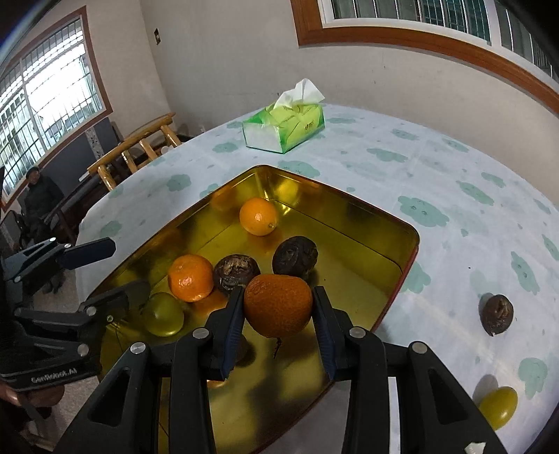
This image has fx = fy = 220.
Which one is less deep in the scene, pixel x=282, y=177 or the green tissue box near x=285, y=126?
Checking pixel x=282, y=177 against the green tissue box near x=285, y=126, the one with less depth is pixel x=282, y=177.
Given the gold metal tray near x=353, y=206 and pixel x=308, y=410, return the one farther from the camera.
In this photo, of the gold metal tray near x=353, y=206 and pixel x=308, y=410, the more distant one is the gold metal tray near x=353, y=206.
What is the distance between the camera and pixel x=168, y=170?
Relative to the camera, pixel x=168, y=170 sits at a depth of 38.2 centimeters.
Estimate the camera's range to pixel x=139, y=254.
The estimated depth of pixel x=139, y=254 from the camera is 16.4 centimeters.
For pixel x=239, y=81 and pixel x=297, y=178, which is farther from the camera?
In terms of distance to the camera, between pixel x=239, y=81 and pixel x=297, y=178 the larger belongs to pixel x=239, y=81.
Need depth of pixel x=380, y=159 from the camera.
Seen from the camera, pixel x=380, y=159 lies at a depth of 28.8 centimeters.
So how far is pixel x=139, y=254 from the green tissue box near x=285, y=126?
The actual distance between pixel x=139, y=254 and the green tissue box near x=285, y=126 is close to 27.7 centimeters.
